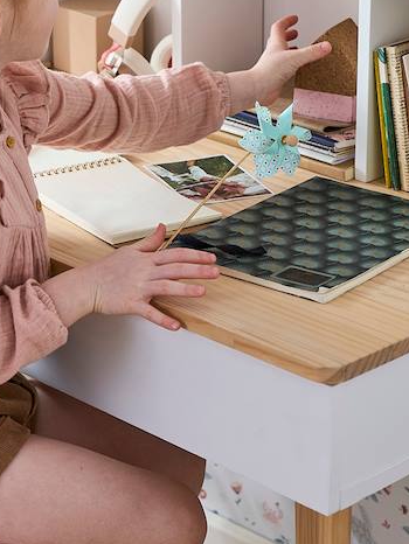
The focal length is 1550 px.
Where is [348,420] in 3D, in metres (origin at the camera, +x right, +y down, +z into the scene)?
(0.13, 0.14, 1.44)

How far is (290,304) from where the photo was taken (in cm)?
152

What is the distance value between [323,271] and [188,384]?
0.18 m

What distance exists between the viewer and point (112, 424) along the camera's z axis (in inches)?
72.7

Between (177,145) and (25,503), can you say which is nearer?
(25,503)

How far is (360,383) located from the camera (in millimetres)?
1429

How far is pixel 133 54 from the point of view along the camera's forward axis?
2096 millimetres

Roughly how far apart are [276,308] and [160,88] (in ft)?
1.47

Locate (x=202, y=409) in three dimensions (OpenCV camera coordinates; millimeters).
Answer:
(-2, 137, 1551)

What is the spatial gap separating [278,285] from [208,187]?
0.30m

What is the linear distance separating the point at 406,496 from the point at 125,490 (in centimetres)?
64

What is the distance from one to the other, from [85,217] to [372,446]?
46 cm

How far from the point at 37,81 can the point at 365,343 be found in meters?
0.56

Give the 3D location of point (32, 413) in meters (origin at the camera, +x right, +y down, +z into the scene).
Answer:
(-0.19, 0.16, 1.75)

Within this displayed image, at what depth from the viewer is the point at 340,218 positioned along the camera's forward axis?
67.3 inches

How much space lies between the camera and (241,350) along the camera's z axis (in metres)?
1.46

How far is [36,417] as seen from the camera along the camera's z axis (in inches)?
71.5

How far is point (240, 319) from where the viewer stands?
1.49 m

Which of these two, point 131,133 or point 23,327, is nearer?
point 23,327

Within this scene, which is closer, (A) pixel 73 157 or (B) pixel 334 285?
(B) pixel 334 285

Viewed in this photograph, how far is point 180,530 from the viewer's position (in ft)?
5.42
